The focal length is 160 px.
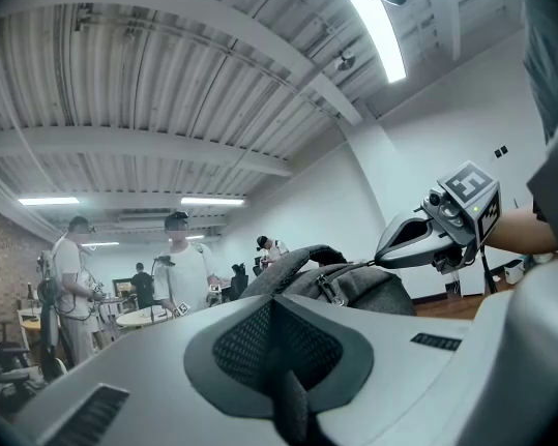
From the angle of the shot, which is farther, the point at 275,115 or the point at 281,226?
the point at 281,226

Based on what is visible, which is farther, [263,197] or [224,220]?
[224,220]

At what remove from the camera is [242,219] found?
4.510 meters

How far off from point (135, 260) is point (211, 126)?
4.389 meters

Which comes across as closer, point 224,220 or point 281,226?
point 281,226

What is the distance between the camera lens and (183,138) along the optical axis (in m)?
1.739

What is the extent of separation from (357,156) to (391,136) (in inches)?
25.15

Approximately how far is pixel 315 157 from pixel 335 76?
1442mm

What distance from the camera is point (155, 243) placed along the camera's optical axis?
3.956 meters

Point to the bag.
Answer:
[368, 289]

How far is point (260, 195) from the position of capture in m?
3.917

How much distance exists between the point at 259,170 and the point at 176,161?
56.48 inches

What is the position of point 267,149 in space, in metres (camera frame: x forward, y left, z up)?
(2.671, 0.202, 1.345)

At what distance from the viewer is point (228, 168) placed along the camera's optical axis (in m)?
2.828

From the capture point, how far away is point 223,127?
1887 mm

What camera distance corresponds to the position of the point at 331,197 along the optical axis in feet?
8.783

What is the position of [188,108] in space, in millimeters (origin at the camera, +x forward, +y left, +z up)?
(1399, 1051, 1343)

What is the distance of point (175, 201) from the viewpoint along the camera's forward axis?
3.046 m
